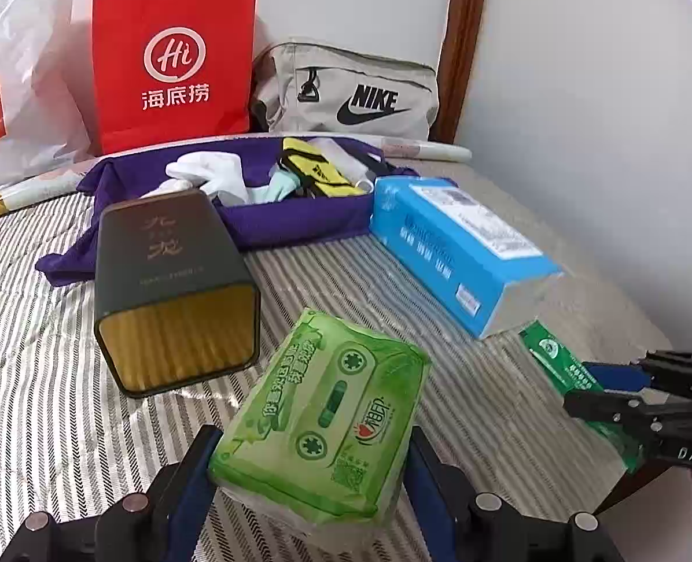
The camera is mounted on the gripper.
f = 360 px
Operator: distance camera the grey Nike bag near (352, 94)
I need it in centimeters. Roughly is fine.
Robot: 52 centimetres
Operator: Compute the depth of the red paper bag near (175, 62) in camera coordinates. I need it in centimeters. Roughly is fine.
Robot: 38 centimetres
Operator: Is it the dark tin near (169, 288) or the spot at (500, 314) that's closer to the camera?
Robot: the dark tin near (169, 288)
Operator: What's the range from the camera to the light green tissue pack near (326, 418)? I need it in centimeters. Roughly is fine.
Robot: 10 centimetres
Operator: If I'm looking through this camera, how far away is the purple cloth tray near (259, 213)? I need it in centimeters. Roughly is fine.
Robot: 27 centimetres
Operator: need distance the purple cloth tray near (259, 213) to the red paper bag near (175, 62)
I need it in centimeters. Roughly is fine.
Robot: 32 centimetres
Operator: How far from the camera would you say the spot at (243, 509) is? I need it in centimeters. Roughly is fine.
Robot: 13 centimetres
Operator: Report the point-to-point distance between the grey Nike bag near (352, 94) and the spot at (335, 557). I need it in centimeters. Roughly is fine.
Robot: 58 centimetres
